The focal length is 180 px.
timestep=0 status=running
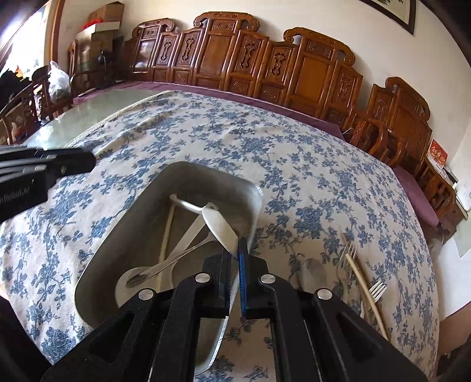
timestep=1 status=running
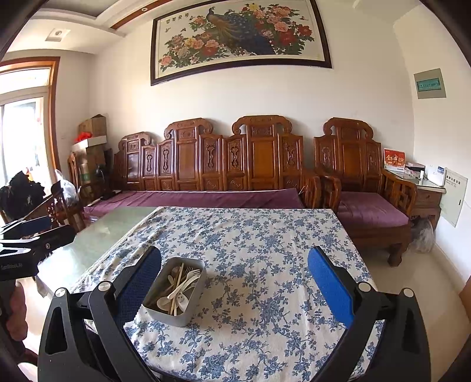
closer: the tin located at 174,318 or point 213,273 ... The tin located at 174,318
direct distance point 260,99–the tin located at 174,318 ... 162 centimetres
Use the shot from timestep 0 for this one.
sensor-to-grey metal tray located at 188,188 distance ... 24 centimetres
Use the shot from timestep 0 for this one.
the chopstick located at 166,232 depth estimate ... 20 centimetres
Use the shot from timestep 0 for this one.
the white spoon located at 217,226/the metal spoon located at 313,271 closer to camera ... The white spoon
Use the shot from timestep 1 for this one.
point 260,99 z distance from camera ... 142 centimetres
